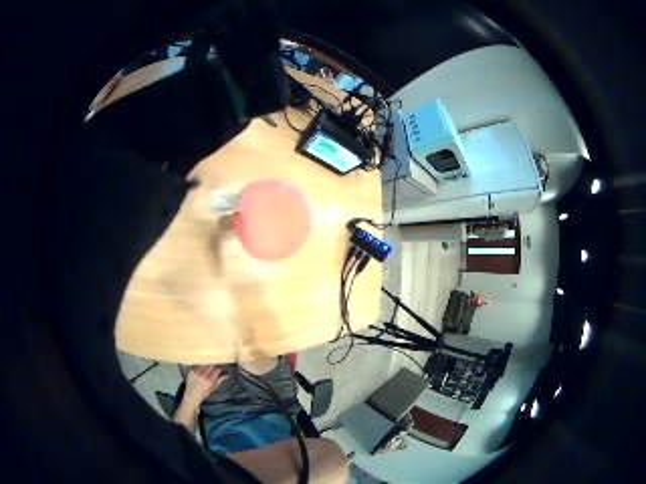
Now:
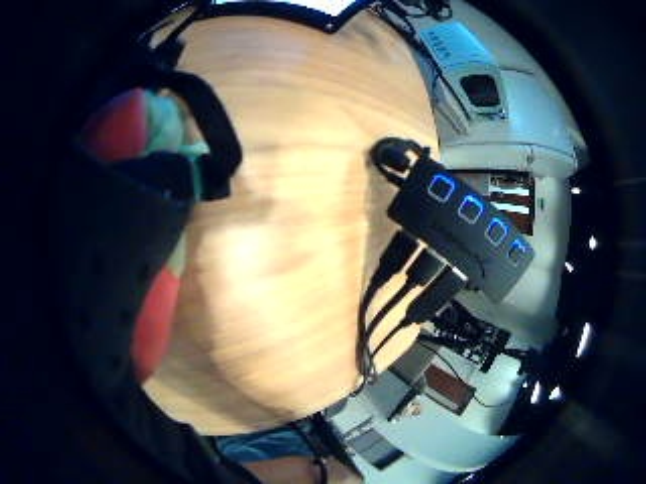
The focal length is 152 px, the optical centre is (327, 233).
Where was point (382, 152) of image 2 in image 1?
[351, 222]
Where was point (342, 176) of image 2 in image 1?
[339, 229]
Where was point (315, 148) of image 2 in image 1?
[333, 221]
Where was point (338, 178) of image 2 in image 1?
[338, 229]
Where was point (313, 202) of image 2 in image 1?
[331, 234]
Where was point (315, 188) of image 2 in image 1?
[332, 231]
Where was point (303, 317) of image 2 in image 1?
[325, 266]
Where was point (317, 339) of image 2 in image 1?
[327, 278]
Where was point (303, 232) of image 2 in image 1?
[328, 241]
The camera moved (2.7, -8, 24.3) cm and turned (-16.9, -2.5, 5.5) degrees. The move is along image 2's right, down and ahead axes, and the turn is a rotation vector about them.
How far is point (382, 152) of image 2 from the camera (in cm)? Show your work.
In image 1: (351, 222)
Lens distortion: too large to triangulate
Depth by eye ≈ 9.0 cm
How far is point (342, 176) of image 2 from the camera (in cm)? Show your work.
In image 1: (339, 229)
Lens distortion: small
Without the rotation = (339, 229) rotated by (16.9, 2.5, -5.5) degrees = (344, 181)
Shift in y = 181 - 176 = 5 px, too small to triangulate
Depth by eye ≈ 8.7 cm
